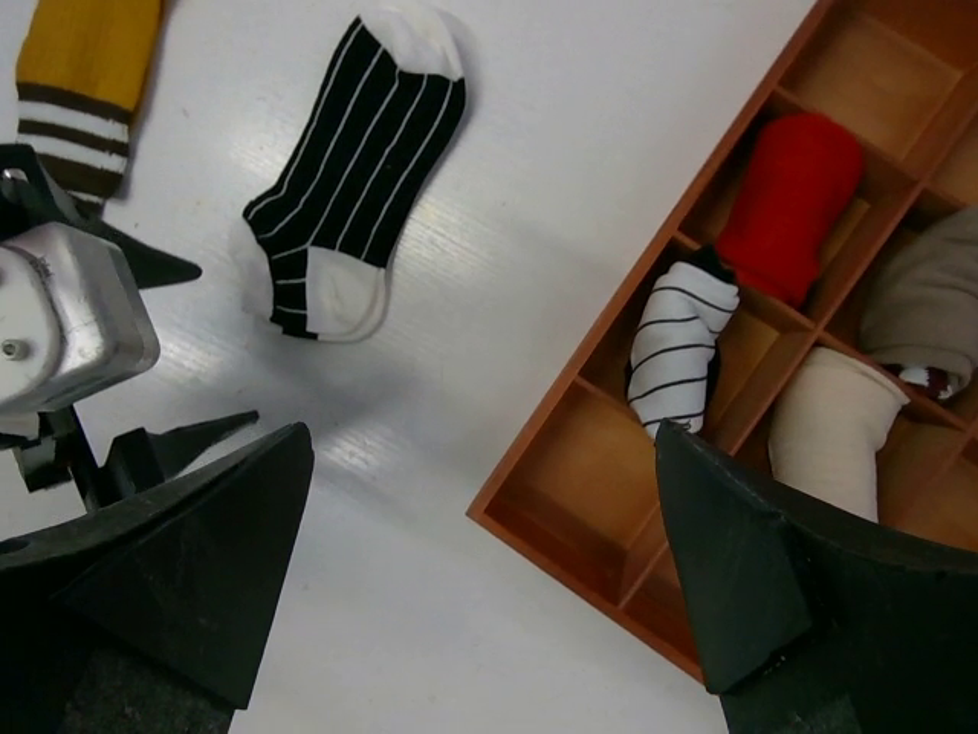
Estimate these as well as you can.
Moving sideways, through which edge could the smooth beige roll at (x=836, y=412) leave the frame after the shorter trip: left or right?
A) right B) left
A) right
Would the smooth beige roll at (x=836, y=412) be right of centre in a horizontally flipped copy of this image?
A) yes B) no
B) no
